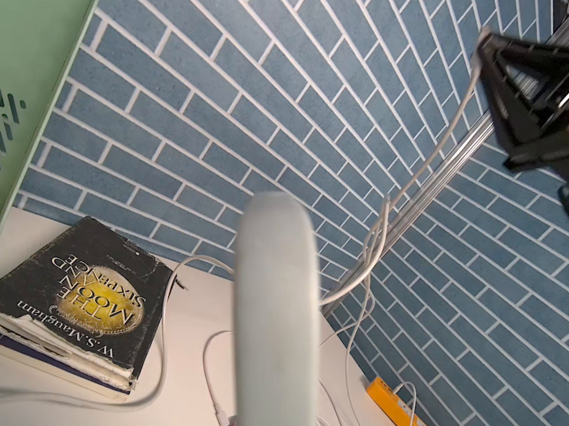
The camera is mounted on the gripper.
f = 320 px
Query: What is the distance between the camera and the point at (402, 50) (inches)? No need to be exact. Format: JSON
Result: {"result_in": 24}
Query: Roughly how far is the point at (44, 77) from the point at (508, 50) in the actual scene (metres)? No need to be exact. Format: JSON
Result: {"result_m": 0.42}
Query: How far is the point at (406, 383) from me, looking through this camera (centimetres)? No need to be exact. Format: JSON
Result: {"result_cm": 74}
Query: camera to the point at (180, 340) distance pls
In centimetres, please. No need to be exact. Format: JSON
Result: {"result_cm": 41}
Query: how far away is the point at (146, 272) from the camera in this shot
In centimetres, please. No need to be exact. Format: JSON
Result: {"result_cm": 43}
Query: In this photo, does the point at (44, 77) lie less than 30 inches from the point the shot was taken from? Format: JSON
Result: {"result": true}
